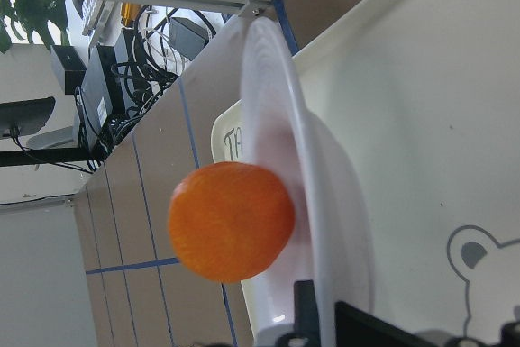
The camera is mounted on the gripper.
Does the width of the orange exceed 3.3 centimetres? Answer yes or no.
Yes
